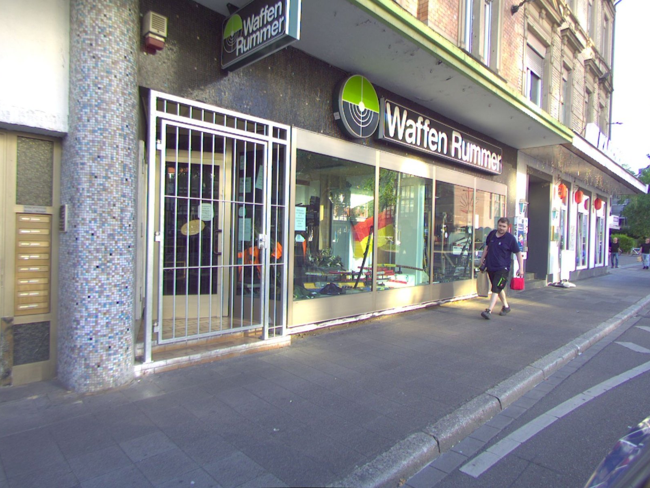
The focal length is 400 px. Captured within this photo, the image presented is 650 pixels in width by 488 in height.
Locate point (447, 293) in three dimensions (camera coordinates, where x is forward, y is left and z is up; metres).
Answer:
(8.08, -2.42, -0.93)

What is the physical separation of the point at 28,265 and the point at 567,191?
15.8 meters

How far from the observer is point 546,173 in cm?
1223

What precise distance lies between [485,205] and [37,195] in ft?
32.3

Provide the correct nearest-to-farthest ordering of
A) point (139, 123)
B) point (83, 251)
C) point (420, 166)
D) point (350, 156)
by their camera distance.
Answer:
point (83, 251) → point (139, 123) → point (350, 156) → point (420, 166)

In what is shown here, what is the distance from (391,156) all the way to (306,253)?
2238 millimetres

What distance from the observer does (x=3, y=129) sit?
135 inches

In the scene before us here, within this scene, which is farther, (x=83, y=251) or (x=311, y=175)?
(x=311, y=175)

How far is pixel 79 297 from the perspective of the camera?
338 cm

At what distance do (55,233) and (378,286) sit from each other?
4609 mm

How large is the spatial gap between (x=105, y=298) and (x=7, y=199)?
1.22 meters

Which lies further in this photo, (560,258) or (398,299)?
(560,258)

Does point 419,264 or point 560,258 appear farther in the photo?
point 560,258

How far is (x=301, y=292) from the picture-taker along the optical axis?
5811mm

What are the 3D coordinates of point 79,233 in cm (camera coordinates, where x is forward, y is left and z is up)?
(339, 211, 9)

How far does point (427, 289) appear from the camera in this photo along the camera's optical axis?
297 inches

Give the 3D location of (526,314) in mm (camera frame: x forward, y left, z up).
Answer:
(7832, -3817, -1275)

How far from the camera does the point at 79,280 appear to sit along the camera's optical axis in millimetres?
3394

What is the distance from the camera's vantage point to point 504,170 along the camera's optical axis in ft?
32.6

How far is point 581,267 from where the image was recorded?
1559cm

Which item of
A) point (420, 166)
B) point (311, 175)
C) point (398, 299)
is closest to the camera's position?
point (398, 299)

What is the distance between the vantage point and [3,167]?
3417 mm

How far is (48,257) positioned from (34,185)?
648 millimetres
